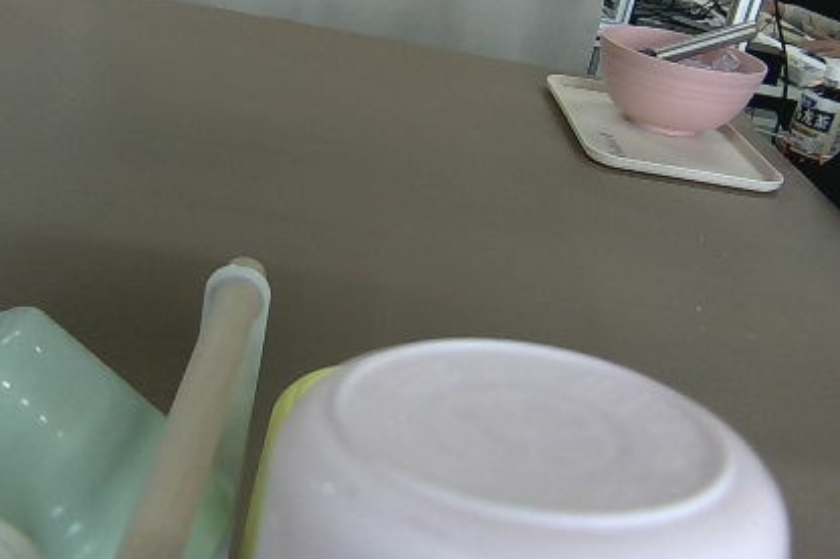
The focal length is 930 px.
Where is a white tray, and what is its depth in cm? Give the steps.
Pixel: (719, 158)
Edges: (564, 111), (781, 183)
Span in pixels = √((781 − 564)² + (183 − 111)²) = 229 px
Physical span ≈ 25.5 cm
Distance = focal length × physical span / span in pixels = 930 × 25.5 / 229 = 103.6 cm
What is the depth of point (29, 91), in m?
0.89
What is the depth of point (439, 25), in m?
1.93
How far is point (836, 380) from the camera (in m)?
0.65
